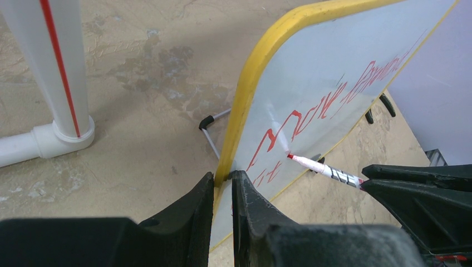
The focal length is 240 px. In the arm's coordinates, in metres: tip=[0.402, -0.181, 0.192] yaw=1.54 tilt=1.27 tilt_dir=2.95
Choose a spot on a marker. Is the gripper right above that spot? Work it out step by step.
Marker: pixel (332, 172)
Spot straight below the gripper: (226, 174)
Error right in the picture ≈ 0.103 m
Error up in the picture ≈ 0.014 m
Picture right, in the arm's axes = (cos(yaw), sin(yaw)) = (cos(1.54), sin(1.54)) = (0.031, 1.000)
Picture up, in the arm's axes = (-sin(yaw), cos(yaw)) = (-1.000, 0.031)
Move = error right × picture right + error up × picture up = 0.103 × (0.031, 1.000) + 0.014 × (-1.000, 0.031) = (-0.011, 0.103) m
New position = tip + move = (0.402, -0.181) + (-0.011, 0.103) = (0.391, -0.078) m
Length of the move = √((-0.011)² + 0.103²) = 0.104 m
Lined up (within 0.02 m)? 0.104 ≥ 0.02, so no
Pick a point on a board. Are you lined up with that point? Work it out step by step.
Board: pixel (328, 57)
Spot straight below the gripper: (226, 174)
Error right in the picture ≈ 0.029 m
Error up in the picture ≈ 0.055 m
Picture right, in the arm's axes = (cos(yaw), sin(yaw)) = (cos(1.54), sin(1.54)) = (0.031, 1.000)
Picture up, in the arm's axes = (-sin(yaw), cos(yaw)) = (-1.000, 0.031)
Move = error right × picture right + error up × picture up = 0.029 × (0.031, 1.000) + 0.055 × (-1.000, 0.031) = (-0.054, 0.031) m
New position = tip + move = (0.402, -0.181) + (-0.054, 0.031) = (0.348, -0.150) m
Length of the move = √((-0.054)² + 0.031²) = 0.062 m
Lined up (within 0.02 m)? 0.062 ≥ 0.02, so no
